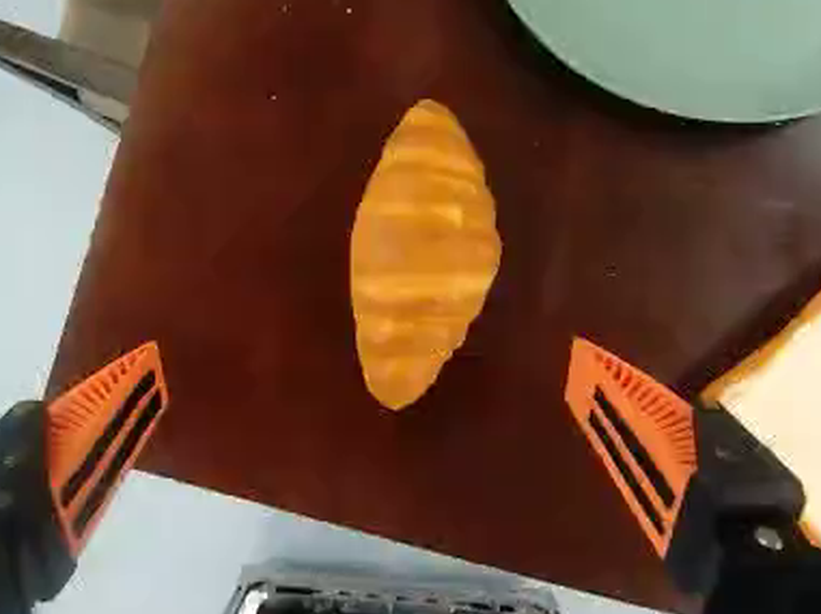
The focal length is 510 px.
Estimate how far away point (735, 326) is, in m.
0.25
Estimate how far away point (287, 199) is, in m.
0.26
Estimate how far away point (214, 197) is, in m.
0.26
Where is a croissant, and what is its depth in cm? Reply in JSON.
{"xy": [423, 240], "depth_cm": 21.2}
